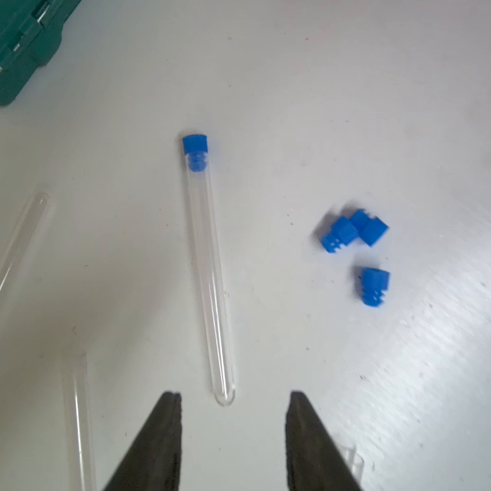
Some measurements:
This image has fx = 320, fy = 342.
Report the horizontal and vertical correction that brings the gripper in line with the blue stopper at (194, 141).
left 1.0 inches; up 1.6 inches

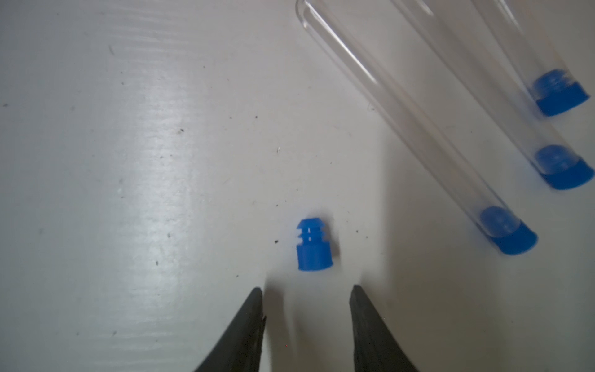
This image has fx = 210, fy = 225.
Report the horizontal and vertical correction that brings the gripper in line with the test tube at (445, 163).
right 3.1 inches; up 1.7 inches

